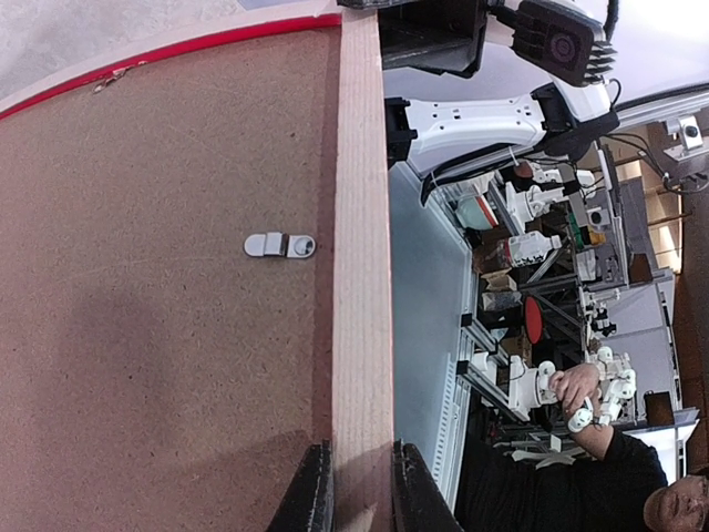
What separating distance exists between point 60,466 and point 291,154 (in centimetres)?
15.8

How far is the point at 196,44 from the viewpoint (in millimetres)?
159

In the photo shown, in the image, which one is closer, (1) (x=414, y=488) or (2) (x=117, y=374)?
(1) (x=414, y=488)

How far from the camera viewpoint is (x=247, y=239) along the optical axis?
4.70 inches

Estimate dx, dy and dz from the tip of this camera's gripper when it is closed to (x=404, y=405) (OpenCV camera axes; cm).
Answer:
(7.9, 17.4, 51.3)

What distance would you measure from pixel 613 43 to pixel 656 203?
13.354 feet

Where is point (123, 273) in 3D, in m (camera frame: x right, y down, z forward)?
(-0.086, 0.002, 0.128)

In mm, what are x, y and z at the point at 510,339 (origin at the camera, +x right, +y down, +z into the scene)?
(1201, 567, 2853)

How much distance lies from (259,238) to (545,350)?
3412mm

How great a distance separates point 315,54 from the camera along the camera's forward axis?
14.2cm

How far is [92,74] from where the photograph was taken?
16.9 centimetres

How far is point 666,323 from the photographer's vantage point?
275.2cm

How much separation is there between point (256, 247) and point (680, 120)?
791 millimetres

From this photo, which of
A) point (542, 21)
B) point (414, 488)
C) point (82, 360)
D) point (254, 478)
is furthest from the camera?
point (542, 21)

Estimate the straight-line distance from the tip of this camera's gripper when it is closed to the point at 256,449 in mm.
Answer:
33

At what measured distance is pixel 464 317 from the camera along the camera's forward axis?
83.1cm

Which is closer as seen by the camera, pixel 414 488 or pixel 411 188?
pixel 414 488

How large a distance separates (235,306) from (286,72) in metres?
0.093

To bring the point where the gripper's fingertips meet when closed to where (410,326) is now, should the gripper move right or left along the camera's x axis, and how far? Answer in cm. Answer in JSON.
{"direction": "right", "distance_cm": 9.3}

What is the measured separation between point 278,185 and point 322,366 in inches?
2.31

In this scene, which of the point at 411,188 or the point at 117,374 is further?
the point at 411,188

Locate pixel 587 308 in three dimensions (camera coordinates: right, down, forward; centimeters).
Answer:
(198.2, 35.8, 293.3)

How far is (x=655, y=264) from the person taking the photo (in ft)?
10.007

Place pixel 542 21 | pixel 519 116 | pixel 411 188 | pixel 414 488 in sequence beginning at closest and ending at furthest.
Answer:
pixel 414 488 < pixel 542 21 < pixel 519 116 < pixel 411 188

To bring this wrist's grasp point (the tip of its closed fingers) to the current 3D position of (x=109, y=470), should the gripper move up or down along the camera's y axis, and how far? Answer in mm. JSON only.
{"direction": "down", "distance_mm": 26}

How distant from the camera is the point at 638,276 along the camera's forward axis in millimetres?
2919

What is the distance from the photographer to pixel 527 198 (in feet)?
4.288
